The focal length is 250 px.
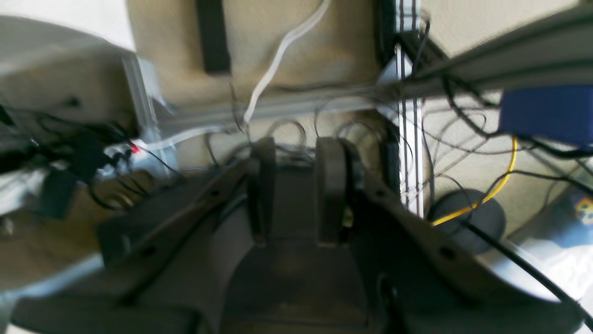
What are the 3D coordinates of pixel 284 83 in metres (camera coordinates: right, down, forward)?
(-0.025, -0.124, 0.360)

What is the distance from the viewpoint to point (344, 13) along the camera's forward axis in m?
0.327

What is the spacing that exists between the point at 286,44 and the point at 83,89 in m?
0.293

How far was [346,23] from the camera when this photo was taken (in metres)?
0.330

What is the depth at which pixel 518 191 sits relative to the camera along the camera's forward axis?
37.5 cm

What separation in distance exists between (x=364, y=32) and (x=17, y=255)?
0.649 m

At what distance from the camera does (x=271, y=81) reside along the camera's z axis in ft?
1.186

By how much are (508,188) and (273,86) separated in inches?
15.09

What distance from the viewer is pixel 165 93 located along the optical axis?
1.238ft

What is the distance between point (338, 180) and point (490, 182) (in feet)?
1.307

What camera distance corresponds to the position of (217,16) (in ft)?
1.116

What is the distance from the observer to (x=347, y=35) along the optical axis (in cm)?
33.3

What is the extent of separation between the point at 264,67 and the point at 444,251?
351 millimetres

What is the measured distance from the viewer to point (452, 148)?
0.379 metres

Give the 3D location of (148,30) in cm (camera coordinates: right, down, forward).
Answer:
(-22.2, -20.1, 36.1)

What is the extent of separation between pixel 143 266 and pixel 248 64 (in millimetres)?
351

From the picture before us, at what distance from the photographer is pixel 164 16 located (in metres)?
0.352

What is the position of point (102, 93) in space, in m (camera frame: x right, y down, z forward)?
(-0.284, -0.108, 0.354)
